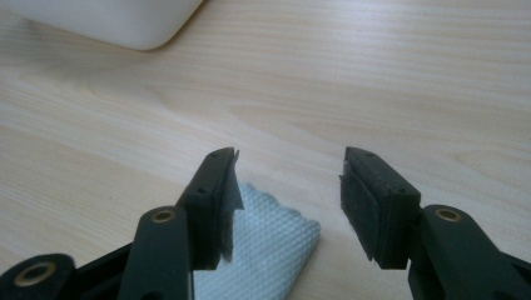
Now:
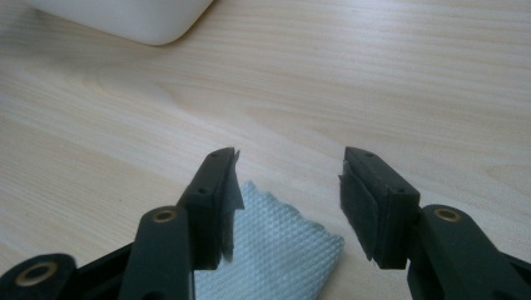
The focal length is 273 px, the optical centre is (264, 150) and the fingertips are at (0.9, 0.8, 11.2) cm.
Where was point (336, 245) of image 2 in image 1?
[312, 230]
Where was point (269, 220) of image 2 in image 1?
[249, 209]
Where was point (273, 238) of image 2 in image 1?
[253, 225]
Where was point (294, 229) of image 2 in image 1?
[273, 216]
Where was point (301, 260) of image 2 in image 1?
[279, 245]
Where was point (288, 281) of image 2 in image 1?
[267, 265]
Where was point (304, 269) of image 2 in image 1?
[282, 253]
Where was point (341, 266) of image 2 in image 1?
[317, 250]
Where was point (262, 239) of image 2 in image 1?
[243, 227]
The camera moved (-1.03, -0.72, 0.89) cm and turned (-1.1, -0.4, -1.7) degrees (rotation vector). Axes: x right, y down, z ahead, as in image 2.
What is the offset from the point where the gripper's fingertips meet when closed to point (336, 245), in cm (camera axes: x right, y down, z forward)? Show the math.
Match in image 1: (312, 230)
Lens distortion: small
Corrected for the turn = (312, 230) rotated by (1.1, 0.4, 1.7) degrees = (311, 226)
Parallax in x = 311 − 336 = -25 px
Pixels from centre = 311 − 264 = 47 px
Depth = (focal length × move right − pixels from centre × move ahead) ÷ parallax = (273 × (-1.03) − 47 × 0.89) ÷ (-25) = (-281.19 − 41.83) ÷ (-25) = -323.02 ÷ (-25) = 12.9 cm
Right of the camera = (x − centre x) × depth ÷ focal length = (336 − 264) × 12.9 ÷ 273 = 3.4 cm
Down from the camera = (y − centre y) × depth ÷ focal length = (245 − 150) × 12.9 ÷ 273 = 4.5 cm
Offset = (right, down, depth) − fingertips = (3.4, 4.5, 12.9) − (0.9, 0.8, 11.2) = (2.5, 3.7, 1.7) cm
Between the fingers? no
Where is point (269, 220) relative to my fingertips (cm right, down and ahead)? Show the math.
Match in image 1: (249, 209)
Lens distortion: small
Corrected for the turn = (249, 209) rotated by (1.1, 0.4, 1.7) degrees = (249, 203)
Parallax in x = 249 − 269 = -20 px
Pixels from centre = 249 − 264 = -15 px
Depth = (focal length × move right − pixels from centre × move ahead) ÷ parallax = (273 × (-1.03) − (-15) × 0.89) ÷ (-20) = (-281.19 − (-13.35)) ÷ (-20) = -267.84 ÷ (-20) = 13.4 cm
Right of the camera = (x − centre x) × depth ÷ focal length = (269 − 264) × 13.4 ÷ 273 = 0.2 cm
Down from the camera = (y − centre y) × depth ÷ focal length = (220 − 150) × 13.4 ÷ 273 = 3.4 cm
Offset = (right, down, depth) − fingertips = (0.2, 3.4, 13.4) − (0.9, 0.8, 11.2) = (-0.7, 2.6, 2.2) cm
Between the fingers? no
